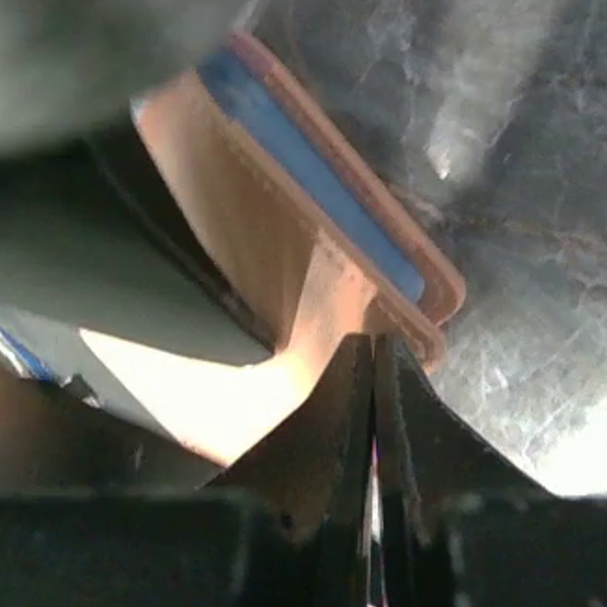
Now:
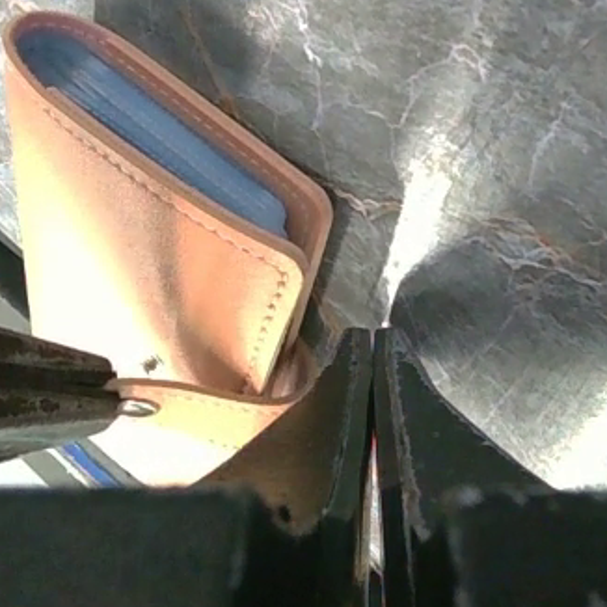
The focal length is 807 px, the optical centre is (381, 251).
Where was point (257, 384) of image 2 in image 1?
hidden
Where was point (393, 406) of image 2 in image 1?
on the gripper
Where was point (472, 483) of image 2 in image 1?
on the gripper
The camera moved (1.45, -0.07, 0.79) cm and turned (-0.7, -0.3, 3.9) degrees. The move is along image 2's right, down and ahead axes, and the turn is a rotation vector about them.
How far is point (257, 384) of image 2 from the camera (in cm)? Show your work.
Match in image 1: hidden, so can't triangulate
Depth ~ 15.2 cm
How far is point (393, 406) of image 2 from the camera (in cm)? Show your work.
Match in image 1: it moves with the camera, so can't triangulate
Depth ~ 10.2 cm
